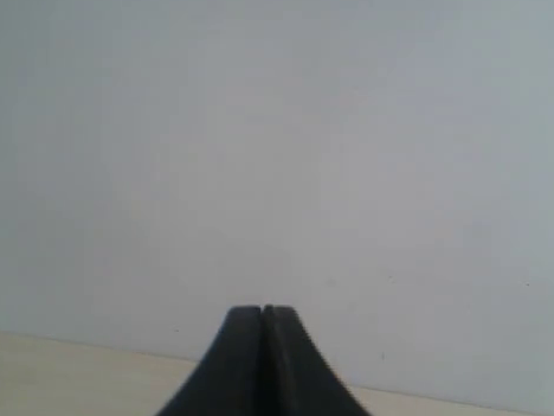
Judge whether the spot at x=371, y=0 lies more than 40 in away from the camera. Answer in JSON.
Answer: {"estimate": false}
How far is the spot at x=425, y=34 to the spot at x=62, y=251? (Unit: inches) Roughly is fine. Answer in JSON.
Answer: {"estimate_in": 19}
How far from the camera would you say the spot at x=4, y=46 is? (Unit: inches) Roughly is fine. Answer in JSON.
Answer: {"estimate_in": 24}
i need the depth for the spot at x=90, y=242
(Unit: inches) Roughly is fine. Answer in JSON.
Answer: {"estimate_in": 26}
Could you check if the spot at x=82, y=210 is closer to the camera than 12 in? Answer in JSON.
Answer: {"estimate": false}
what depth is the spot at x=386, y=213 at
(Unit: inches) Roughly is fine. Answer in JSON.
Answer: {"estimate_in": 27}
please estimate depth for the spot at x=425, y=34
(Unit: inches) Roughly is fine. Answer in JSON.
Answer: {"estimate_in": 25}
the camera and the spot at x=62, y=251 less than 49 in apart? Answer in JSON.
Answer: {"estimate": true}
